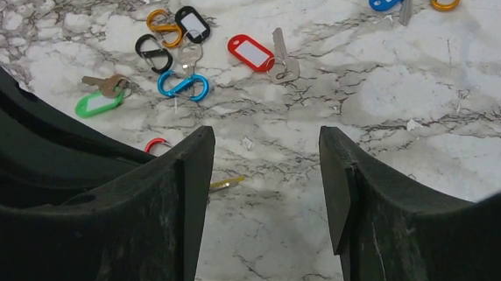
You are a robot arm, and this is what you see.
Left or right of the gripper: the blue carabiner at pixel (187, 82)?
left
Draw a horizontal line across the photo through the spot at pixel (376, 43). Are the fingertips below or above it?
below
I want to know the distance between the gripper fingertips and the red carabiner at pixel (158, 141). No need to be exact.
16 cm
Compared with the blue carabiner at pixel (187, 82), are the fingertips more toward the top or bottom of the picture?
bottom
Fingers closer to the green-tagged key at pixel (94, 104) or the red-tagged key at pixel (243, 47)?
the red-tagged key
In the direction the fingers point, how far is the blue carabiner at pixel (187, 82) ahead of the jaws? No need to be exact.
11 cm
